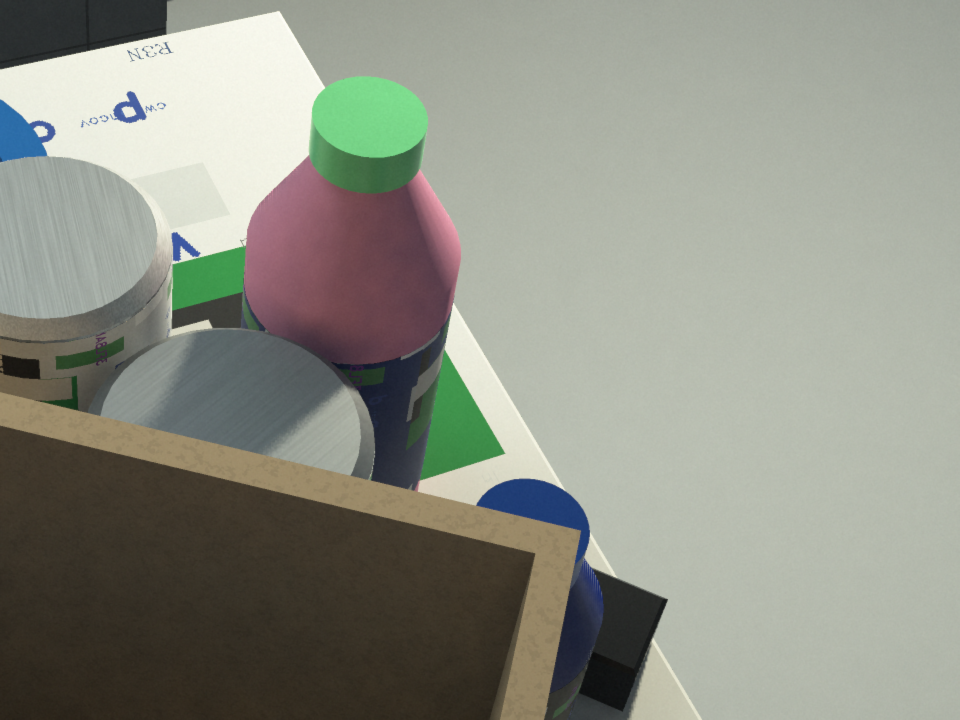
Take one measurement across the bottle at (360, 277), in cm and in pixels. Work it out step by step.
Actual size ≈ 5.8 cm
Edge pixels: (245, 256), (453, 294)
Apparent size = √((453 - 245)² + (294 - 256)²) = 211 px
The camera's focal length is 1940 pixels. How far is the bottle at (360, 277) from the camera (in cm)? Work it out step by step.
Depth = focal length × actual size / apparent size = 1940 × 5.8 / 211 = 53.3 cm
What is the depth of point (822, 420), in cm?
159.9
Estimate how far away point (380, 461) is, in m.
0.570
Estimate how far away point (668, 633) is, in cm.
144.7
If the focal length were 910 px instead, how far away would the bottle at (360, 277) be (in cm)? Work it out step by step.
Depth = focal length × actual size / apparent size = 910 × 5.8 / 211 = 25.0 cm
